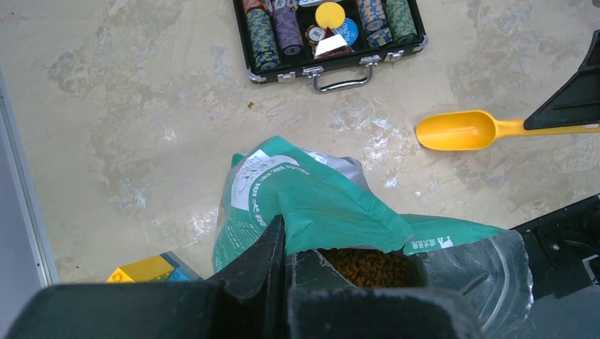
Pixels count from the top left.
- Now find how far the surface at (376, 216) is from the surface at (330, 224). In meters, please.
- The actual distance between the surface at (330, 224) and the surface at (376, 216) is close to 0.032 m.
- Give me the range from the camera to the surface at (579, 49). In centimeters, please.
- The estimated depth of the surface at (579, 49) from the camera is 54.1 cm.
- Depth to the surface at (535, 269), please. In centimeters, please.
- From the viewpoint of this photo, the surface at (535, 269) is 48.3 cm away.
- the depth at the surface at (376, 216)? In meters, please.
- The camera is separated from the surface at (376, 216) by 0.151 m.
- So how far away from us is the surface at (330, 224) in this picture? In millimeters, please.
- The range from the camera to the surface at (330, 224) is 131 mm.
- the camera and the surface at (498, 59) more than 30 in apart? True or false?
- False.
